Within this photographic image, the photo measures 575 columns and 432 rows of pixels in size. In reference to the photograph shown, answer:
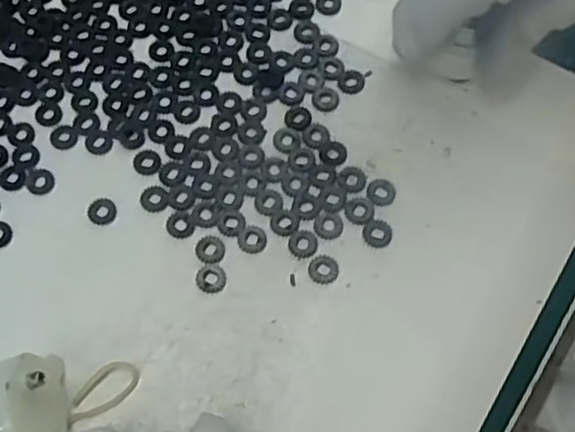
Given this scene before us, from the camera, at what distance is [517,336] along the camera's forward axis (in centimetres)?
23.1

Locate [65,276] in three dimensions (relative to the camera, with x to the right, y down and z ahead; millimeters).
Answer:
(-81, 22, 235)

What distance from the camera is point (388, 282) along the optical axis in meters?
0.236

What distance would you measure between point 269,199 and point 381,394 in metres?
0.081

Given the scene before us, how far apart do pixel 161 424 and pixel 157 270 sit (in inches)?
2.15

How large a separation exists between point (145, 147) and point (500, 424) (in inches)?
6.44

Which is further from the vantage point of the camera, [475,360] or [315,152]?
[315,152]

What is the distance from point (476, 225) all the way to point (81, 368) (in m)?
0.152

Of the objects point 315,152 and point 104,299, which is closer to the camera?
point 104,299

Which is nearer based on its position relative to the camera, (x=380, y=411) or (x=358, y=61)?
(x=380, y=411)

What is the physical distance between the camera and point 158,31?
0.911ft

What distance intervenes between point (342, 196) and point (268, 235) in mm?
31

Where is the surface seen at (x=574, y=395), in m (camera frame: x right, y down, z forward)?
(0.140, 0.088, 0.324)

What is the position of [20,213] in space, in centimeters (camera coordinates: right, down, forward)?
(-10.1, -0.1, 24.3)

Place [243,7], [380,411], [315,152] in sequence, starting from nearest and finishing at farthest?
[380,411] < [315,152] < [243,7]

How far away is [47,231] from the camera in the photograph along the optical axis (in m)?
0.240

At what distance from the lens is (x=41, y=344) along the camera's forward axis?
0.738ft

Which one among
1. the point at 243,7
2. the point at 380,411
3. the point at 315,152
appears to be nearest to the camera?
the point at 380,411

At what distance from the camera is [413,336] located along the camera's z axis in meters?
0.230

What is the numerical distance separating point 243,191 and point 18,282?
89 millimetres

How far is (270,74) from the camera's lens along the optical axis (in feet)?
0.886

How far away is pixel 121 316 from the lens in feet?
0.755

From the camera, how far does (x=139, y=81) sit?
26.7 centimetres
